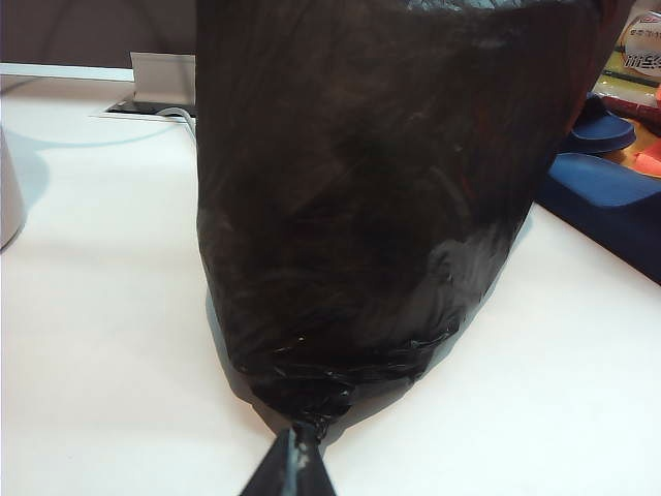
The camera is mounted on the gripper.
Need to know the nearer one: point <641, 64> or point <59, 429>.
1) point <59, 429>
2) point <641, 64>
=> 1)
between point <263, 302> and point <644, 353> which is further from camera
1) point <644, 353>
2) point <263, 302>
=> 1)
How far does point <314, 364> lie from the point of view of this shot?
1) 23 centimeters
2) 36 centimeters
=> 1)
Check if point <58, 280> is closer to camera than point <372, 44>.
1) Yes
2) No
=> 2)
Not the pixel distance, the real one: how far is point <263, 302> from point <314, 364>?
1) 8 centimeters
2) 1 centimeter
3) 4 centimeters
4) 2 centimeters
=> 3)
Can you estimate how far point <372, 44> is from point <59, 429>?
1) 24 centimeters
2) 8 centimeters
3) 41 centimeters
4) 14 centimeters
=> 1)
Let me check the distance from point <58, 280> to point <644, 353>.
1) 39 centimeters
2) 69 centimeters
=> 1)
